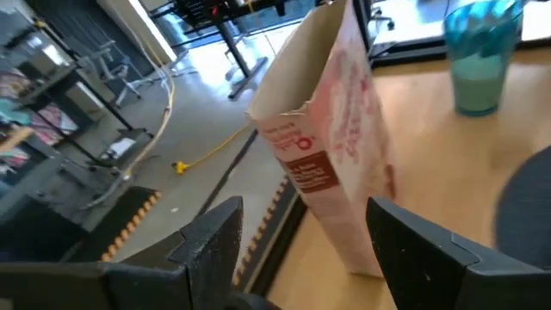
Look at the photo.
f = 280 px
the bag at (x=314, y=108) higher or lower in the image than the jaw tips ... Higher.
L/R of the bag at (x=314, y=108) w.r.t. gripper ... Right.
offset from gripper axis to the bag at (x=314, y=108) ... 0.014 m to the right and 0.022 m up.
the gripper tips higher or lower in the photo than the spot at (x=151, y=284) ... Higher.
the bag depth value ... 0.186 m.
